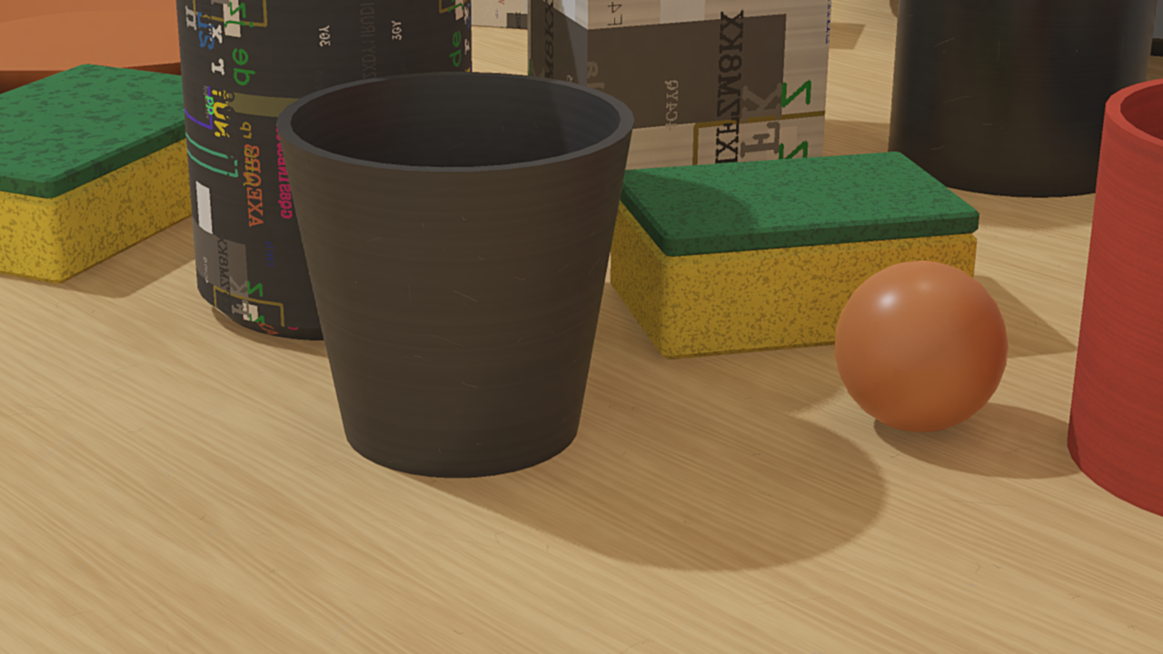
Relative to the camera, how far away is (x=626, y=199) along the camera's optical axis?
1.651 feet

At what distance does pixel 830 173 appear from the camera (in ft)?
1.697

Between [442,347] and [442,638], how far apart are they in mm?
70

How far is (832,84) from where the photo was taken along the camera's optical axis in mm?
732

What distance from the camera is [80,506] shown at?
0.409m

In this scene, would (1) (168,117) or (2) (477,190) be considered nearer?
(2) (477,190)

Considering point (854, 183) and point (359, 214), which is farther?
point (854, 183)

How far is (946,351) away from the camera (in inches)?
16.63

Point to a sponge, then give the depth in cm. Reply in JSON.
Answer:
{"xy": [89, 168], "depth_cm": 53.1}

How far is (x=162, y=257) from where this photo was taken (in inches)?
21.68

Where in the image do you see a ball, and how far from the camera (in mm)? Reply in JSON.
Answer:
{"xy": [921, 346], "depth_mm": 423}

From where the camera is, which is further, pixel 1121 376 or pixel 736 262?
pixel 736 262

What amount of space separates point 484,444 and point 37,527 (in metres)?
0.096

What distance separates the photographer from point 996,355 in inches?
16.89

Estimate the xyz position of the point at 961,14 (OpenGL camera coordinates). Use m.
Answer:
(0.119, 0.098, -0.595)

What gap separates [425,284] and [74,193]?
0.566 feet

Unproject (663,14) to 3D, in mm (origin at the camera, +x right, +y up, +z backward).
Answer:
(26, 99, -602)

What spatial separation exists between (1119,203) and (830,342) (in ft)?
0.355

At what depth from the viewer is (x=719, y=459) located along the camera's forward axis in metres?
0.432
